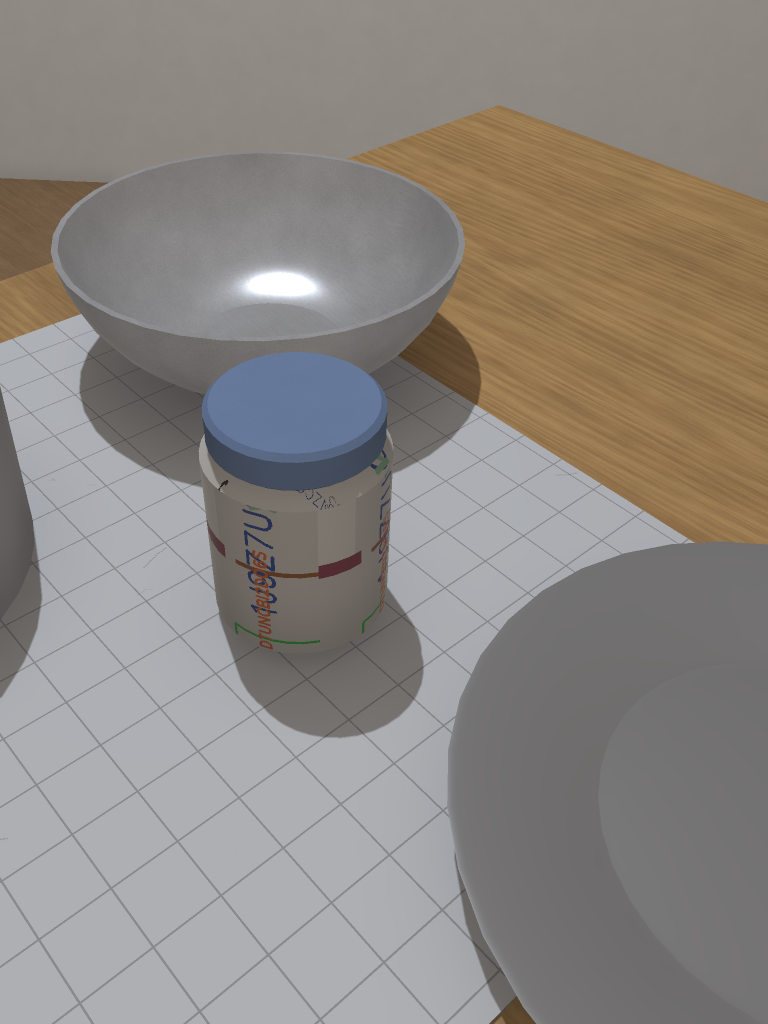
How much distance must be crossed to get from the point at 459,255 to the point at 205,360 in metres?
0.13

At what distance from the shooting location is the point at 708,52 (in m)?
2.40

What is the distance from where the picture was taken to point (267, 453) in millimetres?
299

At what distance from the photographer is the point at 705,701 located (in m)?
0.35

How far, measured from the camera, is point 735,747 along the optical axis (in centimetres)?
33.2

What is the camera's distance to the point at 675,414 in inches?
19.08

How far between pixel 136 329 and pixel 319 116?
2.33 m

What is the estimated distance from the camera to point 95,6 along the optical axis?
237.0cm

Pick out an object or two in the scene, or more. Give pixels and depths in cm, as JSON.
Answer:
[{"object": "jar", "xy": [297, 499], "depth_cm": 30.8}]

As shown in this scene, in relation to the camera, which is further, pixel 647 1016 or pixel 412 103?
pixel 412 103

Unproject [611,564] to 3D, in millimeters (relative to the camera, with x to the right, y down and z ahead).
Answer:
(88, 20, 376)

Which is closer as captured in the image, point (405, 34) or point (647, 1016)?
point (647, 1016)

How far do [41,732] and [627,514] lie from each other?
25.2cm

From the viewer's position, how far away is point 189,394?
482 millimetres

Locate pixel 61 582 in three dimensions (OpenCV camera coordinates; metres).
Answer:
(-0.127, 0.028, 0.385)

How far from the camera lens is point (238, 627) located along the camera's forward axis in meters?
0.36

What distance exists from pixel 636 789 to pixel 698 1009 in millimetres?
70

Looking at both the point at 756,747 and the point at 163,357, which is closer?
the point at 756,747
